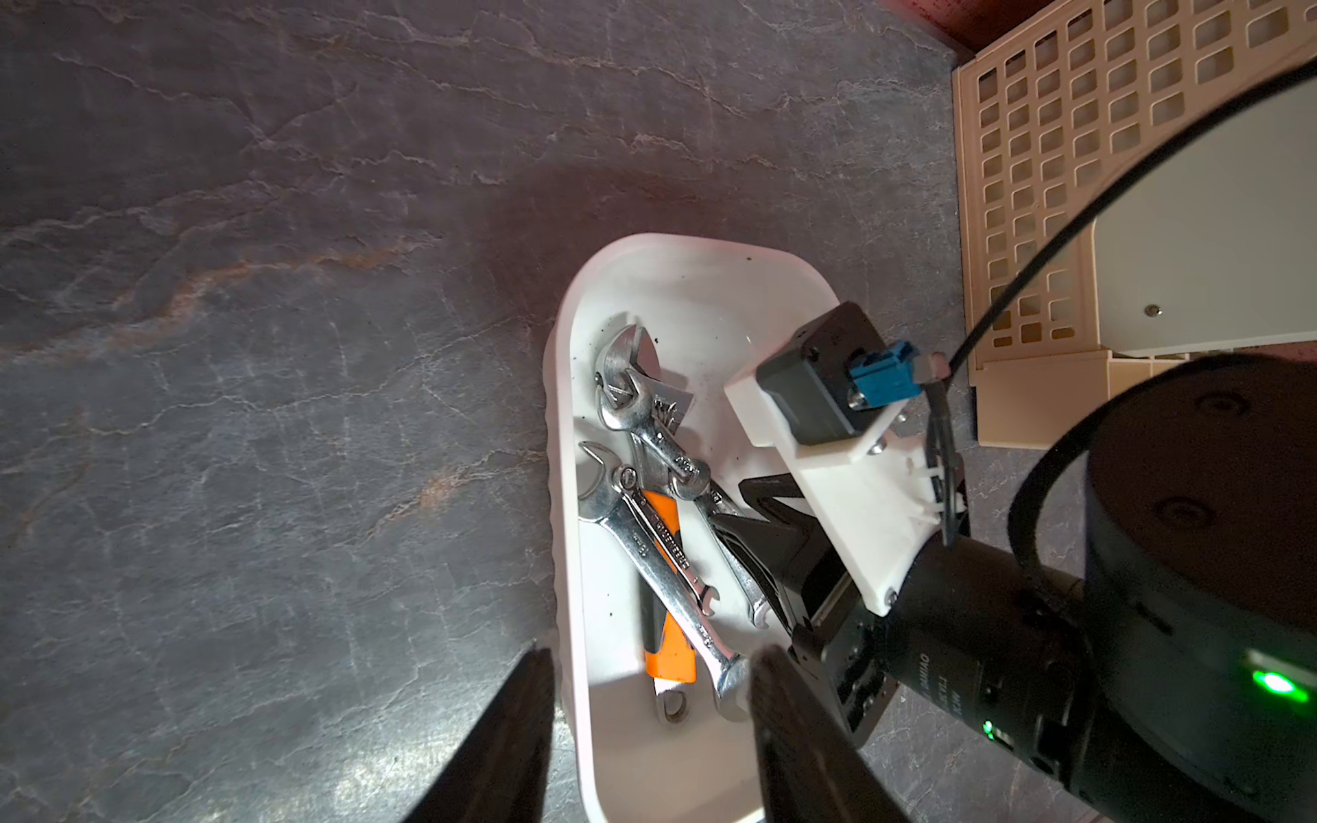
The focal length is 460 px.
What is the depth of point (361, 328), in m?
0.20
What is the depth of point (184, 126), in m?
0.18
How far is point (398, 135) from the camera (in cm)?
20.9
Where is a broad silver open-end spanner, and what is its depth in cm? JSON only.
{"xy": [606, 509], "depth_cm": 22.9}
